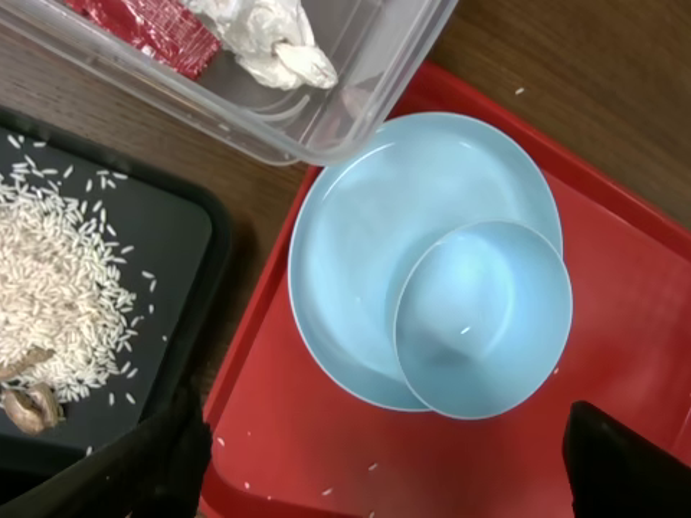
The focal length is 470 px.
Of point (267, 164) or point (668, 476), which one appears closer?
point (668, 476)

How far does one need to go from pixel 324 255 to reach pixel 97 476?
21.6cm

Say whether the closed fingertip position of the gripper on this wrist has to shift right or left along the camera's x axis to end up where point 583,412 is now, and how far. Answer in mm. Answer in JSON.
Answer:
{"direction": "right", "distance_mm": 37}

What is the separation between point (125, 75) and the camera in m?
0.244

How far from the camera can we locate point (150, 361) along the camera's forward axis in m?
0.268

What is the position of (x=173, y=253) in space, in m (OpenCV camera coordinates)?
(-0.093, -0.003, 0.263)

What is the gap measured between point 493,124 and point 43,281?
266mm

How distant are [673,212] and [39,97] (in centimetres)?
43.0

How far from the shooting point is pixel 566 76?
31.4 centimetres

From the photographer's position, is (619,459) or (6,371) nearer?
(619,459)

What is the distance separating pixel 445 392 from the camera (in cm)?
29.3

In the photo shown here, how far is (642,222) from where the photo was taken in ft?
1.102

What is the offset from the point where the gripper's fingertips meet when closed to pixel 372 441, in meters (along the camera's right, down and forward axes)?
(0.011, 0.087, 0.215)

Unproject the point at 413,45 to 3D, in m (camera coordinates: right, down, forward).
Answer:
(0.026, -0.081, 0.176)

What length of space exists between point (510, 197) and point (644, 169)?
132mm

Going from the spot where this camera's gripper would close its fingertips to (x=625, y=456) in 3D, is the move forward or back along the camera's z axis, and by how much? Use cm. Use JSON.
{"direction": "back", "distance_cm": 2.7}

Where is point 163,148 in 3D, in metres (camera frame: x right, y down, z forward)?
(-0.096, -0.058, 0.256)

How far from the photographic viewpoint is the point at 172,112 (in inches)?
9.86

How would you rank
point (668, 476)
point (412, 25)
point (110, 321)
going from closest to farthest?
point (668, 476)
point (412, 25)
point (110, 321)

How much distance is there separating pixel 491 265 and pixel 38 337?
0.263m

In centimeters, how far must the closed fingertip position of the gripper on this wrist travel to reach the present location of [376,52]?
18.7

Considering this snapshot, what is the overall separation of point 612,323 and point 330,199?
0.245 metres

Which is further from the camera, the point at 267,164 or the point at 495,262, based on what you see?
the point at 495,262

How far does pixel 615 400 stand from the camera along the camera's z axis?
359mm

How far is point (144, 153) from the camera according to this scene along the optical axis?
254 millimetres

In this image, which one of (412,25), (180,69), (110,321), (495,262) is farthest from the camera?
(495,262)

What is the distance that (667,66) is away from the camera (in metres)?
0.335
